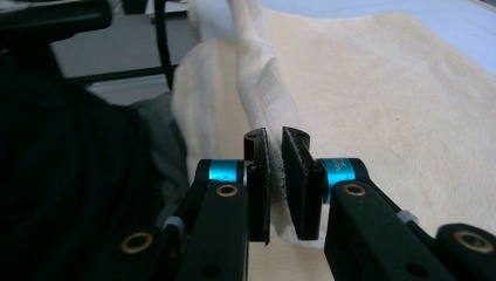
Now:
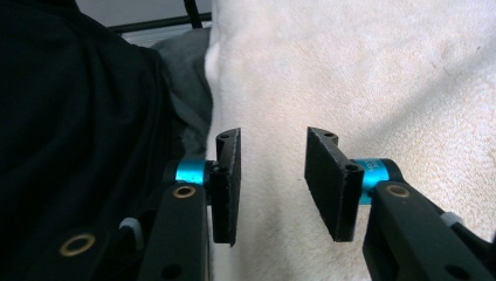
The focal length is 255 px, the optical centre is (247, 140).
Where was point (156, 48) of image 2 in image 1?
[135, 107]
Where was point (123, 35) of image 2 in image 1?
[92, 85]
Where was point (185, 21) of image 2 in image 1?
[157, 72]
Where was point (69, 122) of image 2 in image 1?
[59, 183]
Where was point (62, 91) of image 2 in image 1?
[53, 155]
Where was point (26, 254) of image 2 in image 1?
out of view
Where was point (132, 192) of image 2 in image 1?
hidden
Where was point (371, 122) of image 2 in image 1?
hidden
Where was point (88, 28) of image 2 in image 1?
[74, 93]
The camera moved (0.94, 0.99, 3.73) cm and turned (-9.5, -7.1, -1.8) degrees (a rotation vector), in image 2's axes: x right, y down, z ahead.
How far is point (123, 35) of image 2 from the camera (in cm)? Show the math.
In image 1: (92, 85)
Lens distortion: small
Without the rotation = (92, 85) rotated by (9.5, 7.1, 1.8) degrees = (128, 39)
Parallax in x = 128 - 123 = 5 px, too small to triangulate
Depth by eye ≈ 136.8 cm
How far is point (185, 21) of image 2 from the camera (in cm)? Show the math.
In image 1: (157, 72)
Lens distortion: small
Without the rotation = (157, 72) rotated by (9.5, 7.1, 1.8) degrees = (190, 25)
Parallax in x = 190 - 185 = 5 px, too small to triangulate
Depth by eye ≈ 137.7 cm
